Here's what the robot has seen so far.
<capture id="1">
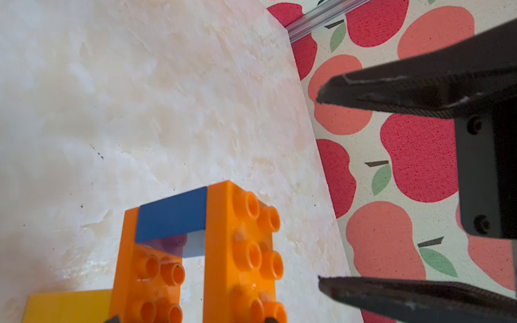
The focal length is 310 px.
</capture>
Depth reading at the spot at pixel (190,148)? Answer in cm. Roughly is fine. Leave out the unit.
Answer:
32
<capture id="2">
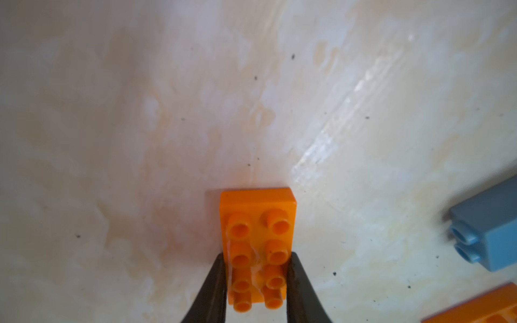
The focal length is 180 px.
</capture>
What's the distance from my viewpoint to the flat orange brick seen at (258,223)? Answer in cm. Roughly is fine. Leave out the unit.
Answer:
7
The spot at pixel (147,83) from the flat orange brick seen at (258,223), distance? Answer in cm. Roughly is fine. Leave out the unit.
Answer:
6
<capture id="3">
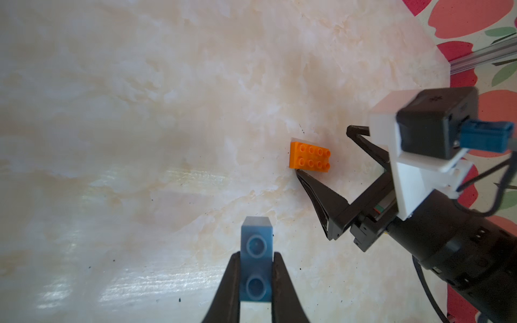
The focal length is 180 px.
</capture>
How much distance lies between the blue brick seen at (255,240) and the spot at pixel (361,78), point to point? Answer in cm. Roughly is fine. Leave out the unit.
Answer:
35
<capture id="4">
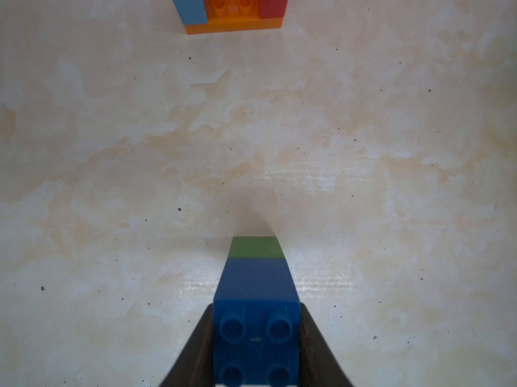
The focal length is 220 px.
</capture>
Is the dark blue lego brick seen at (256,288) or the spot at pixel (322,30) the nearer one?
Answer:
dark blue lego brick seen at (256,288)
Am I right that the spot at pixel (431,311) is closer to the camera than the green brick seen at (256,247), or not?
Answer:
nope
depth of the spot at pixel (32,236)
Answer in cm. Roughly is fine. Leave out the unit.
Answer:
15
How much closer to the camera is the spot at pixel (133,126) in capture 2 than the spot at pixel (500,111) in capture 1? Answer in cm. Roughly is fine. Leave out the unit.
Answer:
6
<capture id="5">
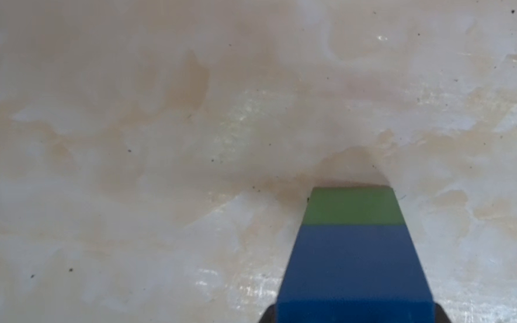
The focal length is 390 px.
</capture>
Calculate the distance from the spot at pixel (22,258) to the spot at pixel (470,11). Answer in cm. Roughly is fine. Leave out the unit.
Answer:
19
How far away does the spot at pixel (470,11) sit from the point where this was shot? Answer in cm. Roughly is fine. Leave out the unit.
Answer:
13
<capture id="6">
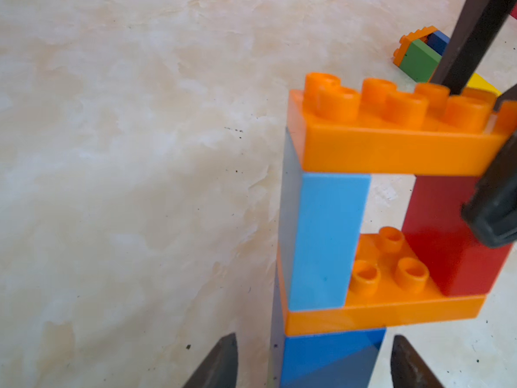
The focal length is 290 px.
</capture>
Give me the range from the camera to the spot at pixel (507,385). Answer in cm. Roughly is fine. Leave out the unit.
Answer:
16
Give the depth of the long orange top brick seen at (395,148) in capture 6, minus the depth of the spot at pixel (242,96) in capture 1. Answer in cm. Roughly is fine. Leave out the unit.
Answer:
-42
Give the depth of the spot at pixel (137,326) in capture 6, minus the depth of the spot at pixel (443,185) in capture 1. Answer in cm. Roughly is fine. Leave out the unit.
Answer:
-55
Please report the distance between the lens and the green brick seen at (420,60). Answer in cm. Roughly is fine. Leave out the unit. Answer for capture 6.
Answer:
29
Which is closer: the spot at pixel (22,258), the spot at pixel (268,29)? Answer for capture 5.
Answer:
spot at pixel (268,29)
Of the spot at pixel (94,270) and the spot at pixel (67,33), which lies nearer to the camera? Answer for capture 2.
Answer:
spot at pixel (67,33)
